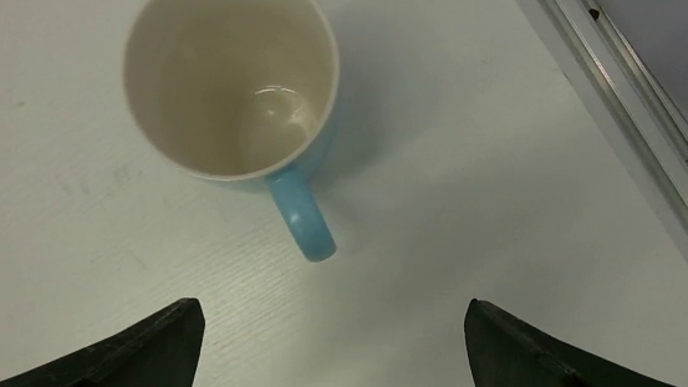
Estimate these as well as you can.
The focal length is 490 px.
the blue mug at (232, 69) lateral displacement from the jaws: 4.9 centimeters left
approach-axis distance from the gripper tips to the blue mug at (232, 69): 13.7 centimeters
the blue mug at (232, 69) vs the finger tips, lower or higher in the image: higher
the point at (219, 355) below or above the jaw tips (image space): below
